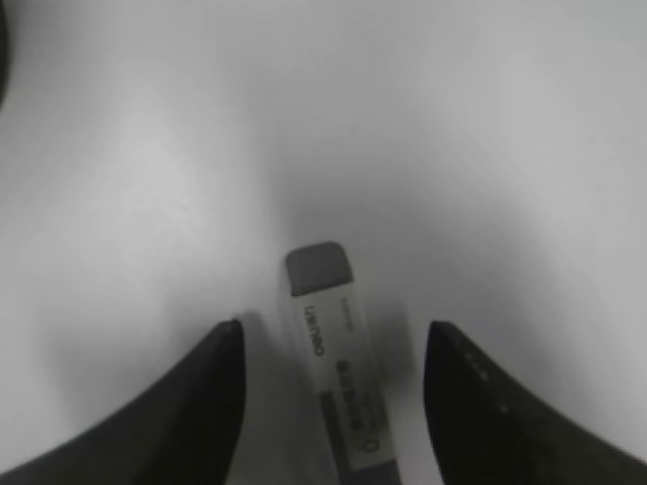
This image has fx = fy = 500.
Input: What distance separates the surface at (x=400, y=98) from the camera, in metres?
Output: Estimated at 0.124 metres.
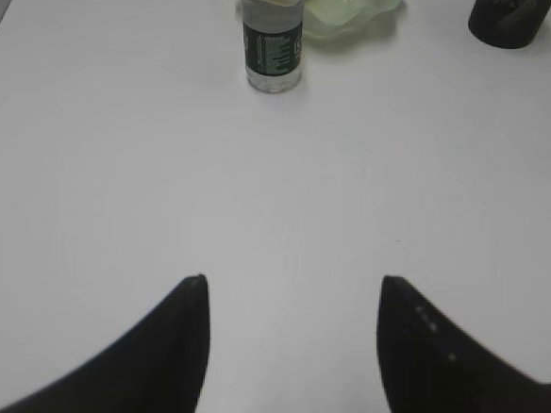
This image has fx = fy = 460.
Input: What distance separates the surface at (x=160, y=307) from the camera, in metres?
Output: Estimated at 0.100 metres.
